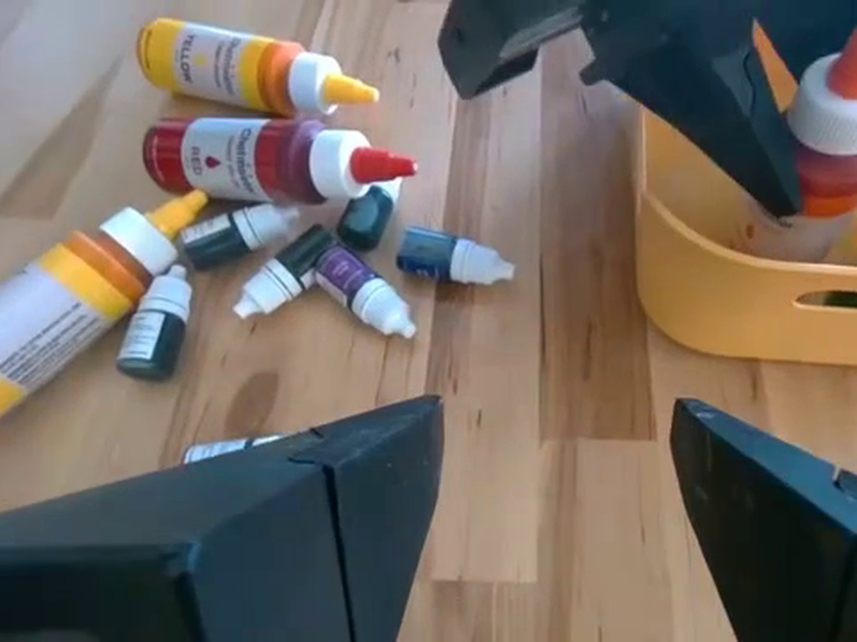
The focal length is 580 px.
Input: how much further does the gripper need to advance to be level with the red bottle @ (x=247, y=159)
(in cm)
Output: 14.5 centimeters
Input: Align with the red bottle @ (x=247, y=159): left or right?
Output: Left
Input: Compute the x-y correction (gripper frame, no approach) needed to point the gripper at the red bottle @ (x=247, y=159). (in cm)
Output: 11.7 centimeters left, 3.6 centimeters up
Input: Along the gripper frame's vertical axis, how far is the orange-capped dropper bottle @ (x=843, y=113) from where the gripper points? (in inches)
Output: 2.1 inches up
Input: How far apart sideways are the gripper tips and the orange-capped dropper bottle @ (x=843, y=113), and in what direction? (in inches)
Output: 3.2 inches right
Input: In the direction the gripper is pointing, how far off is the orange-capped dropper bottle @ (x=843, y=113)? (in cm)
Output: 7.3 centimeters
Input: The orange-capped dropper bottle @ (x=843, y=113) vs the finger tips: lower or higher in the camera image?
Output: Higher
